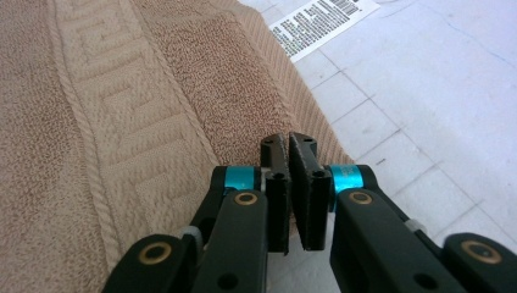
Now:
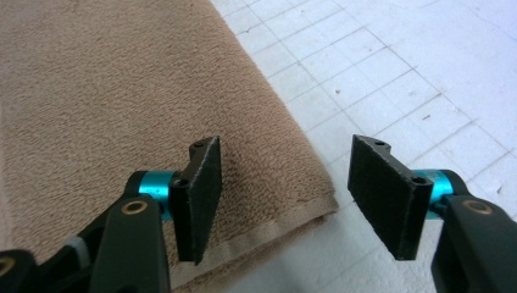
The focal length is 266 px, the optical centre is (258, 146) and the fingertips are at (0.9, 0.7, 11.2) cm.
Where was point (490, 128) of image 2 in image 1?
[456, 174]
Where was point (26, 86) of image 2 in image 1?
out of view
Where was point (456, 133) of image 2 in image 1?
[415, 181]
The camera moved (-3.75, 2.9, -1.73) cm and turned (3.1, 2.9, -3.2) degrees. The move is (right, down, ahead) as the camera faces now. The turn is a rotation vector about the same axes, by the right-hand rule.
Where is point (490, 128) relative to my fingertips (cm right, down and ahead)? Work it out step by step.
Same point in image 1: (456, 174)
Lens distortion: small
Corrected for the turn = (456, 174) rotated by (-3.1, -2.9, 3.2) degrees = (435, 198)
Disparity in y = 198 - 128 = 70 px
Pixels from centre = 198 - 146 = 52 px
Depth = (focal length × move down - pixels from centre × move ahead) / disparity = (266 × 2.9 - 52 × (-1.73)) / 70 = (771.4 - (-89.96)) / 70 = 861.36 / 70 = 12.3 cm
Right of the camera ≈ 10.9 cm
Down from the camera ≈ -0.8 cm
Offset = (right, down, depth) - fingertips = (10.9, -0.8, 12.3) - (0.9, 0.7, 11.2) = (10.0, -1.5, 1.1) cm
Between the fingers? no
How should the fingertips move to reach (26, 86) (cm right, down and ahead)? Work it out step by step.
Same point in image 1: out of view, so can't triangulate
Depth by eye ≈ 16.4 cm
Right of the camera ≈ -14.5 cm
Down from the camera ≈ -3.7 cm
Offset = (right, down, depth) - fingertips = (-14.5, -3.7, 16.4) - (0.9, 0.7, 11.2) = (-15.4, -4.4, 5.2) cm
Between the fingers? no
